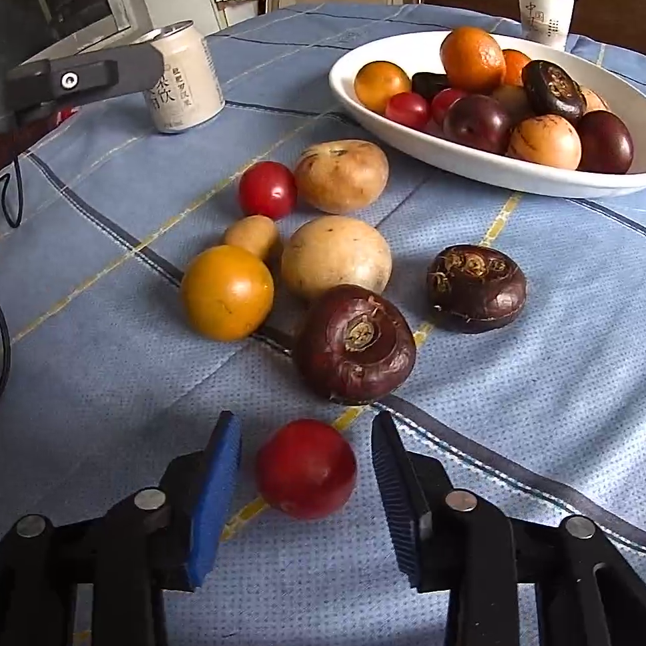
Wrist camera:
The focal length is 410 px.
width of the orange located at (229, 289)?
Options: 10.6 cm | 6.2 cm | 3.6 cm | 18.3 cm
3.6 cm
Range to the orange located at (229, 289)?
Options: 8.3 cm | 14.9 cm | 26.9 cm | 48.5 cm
14.9 cm
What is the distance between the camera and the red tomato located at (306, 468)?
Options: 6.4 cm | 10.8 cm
10.8 cm
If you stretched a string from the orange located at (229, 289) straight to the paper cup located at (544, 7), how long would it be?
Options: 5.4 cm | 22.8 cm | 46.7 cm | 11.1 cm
46.7 cm
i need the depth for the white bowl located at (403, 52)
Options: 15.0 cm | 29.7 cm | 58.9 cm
29.7 cm
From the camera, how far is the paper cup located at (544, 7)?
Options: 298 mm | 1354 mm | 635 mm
298 mm
